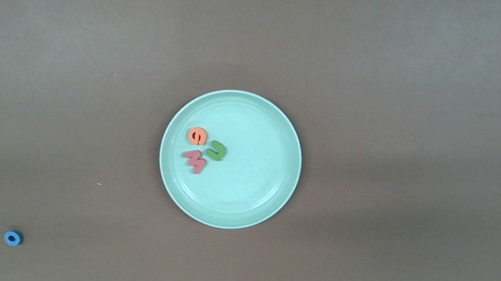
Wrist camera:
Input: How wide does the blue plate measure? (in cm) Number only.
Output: 19.8
